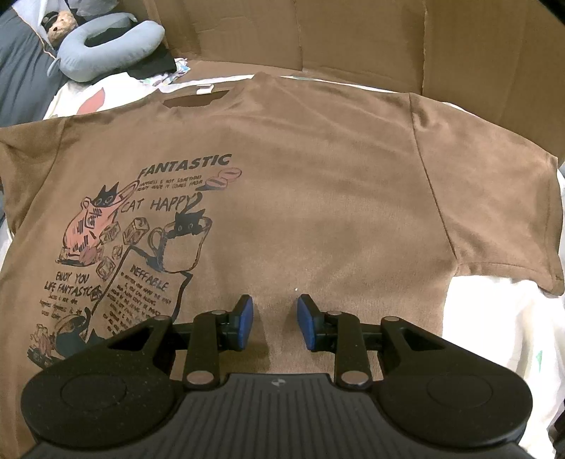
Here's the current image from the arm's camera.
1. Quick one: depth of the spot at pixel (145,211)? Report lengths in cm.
around 22.8 centimeters
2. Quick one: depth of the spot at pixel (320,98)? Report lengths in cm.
around 28.0 centimeters
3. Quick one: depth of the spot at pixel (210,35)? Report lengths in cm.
around 44.0 centimeters
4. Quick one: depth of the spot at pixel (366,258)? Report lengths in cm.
around 16.5 centimeters
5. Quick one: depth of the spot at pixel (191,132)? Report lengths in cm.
around 28.0 centimeters
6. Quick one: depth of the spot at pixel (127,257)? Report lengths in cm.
around 20.2 centimeters
